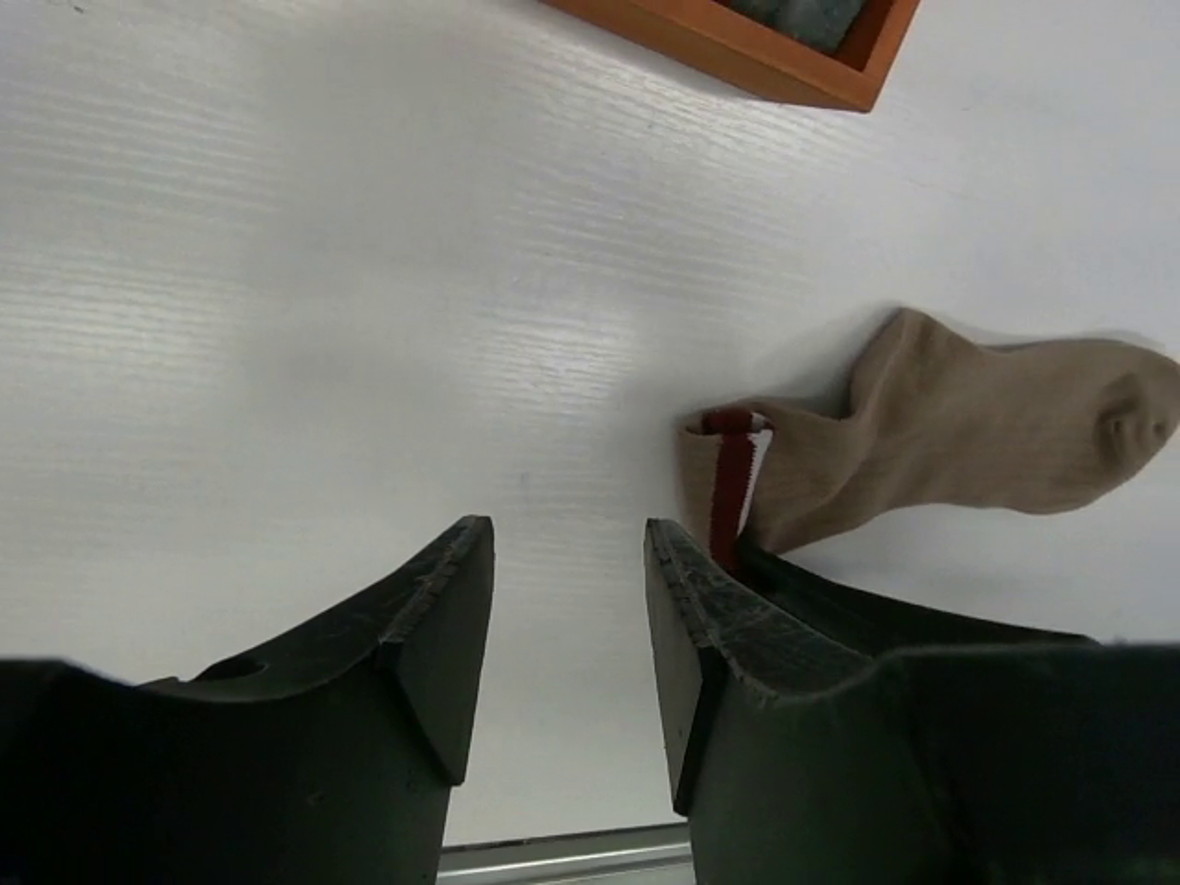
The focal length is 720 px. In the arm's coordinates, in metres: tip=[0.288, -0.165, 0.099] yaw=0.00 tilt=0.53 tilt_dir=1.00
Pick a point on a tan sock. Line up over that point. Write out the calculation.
Tan sock: pixel (1035, 428)
Spot straight below the gripper: (490, 387)
Offset right in the image ≈ 0.225 m
Offset up in the image ≈ -0.044 m
Image right, in the arm's axes = (cos(yaw), sin(yaw)) = (cos(0.00), sin(0.00)) = (1.000, 0.000)
Image up, in the arm's axes = (-sin(yaw), cos(yaw)) = (0.000, 1.000)
Move = offset right * image right + offset up * image up = 0.225 * (1.000, 0.000) + (-0.044) * (0.000, 1.000) = (0.225, -0.044) m
Goal = tip + move = (0.288, -0.165) + (0.225, -0.044) = (0.513, -0.209) m
Length of the move = sqrt(0.225^2 + (-0.044)^2) = 0.229 m
Lined up before moving (within 0.02 m)? 0.229 >= 0.02, so no
